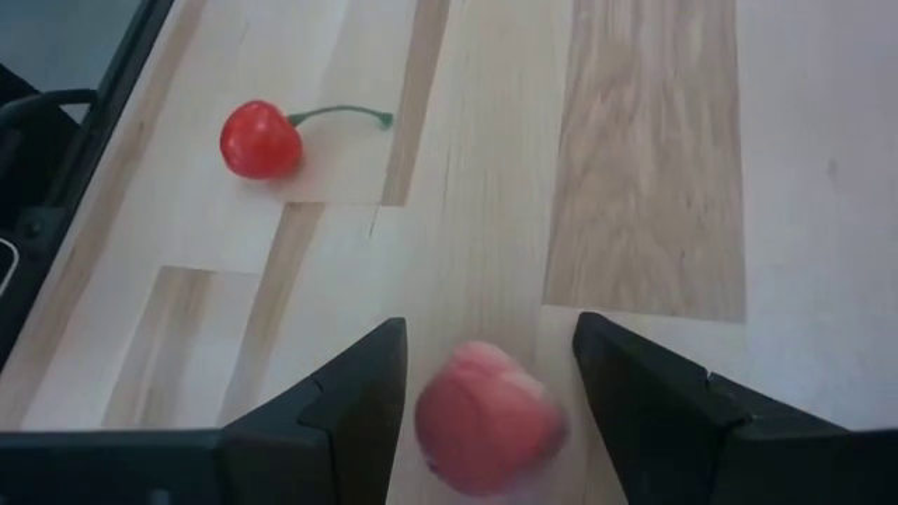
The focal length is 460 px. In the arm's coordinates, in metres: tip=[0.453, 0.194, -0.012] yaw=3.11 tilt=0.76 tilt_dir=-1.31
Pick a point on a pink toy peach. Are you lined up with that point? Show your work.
Pink toy peach: at (484, 418)
Where the gripper would land if it went straight down: (494, 332)
Gap right in the picture ≈ 0.002 m
Gap up in the picture ≈ -0.019 m
Picture right, in the arm's axes = (cos(yaw), sin(yaw)) = (cos(3.11), sin(3.11)) = (-1.000, 0.032)
Picture up, in the arm's axes = (-sin(yaw), cos(yaw)) = (-0.032, -1.000)
Move = gap right × picture right + gap up × picture up = 0.002 × (-1.000, 0.032) + (-0.019) × (-0.032, -1.000) = (-0.001, 0.019) m
Target = tip + move = (0.453, 0.194) + (-0.001, 0.019) = (0.452, 0.213) m
Length of the move = √((-0.001)² + 0.019²) = 0.019 m
Lined up (within 0.02 m)? 0.019 < 0.02, so yes
